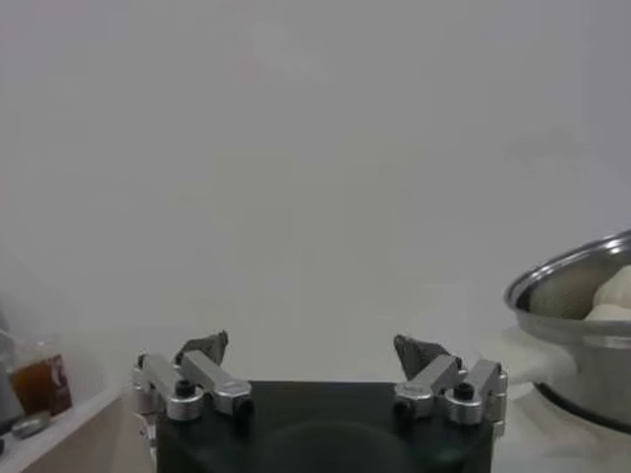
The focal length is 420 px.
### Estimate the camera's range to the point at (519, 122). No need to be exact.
Its depth is about 26 inches.

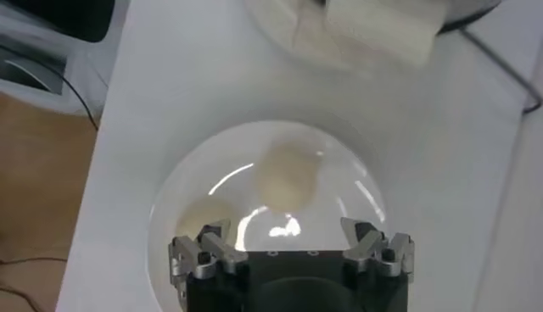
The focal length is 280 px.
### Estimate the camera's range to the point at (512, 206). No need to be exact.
Its depth is about 17 inches.

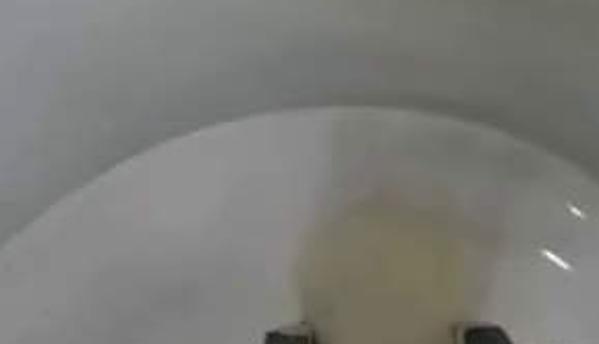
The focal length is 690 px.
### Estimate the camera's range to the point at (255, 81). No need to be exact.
Its depth is about 10 inches.

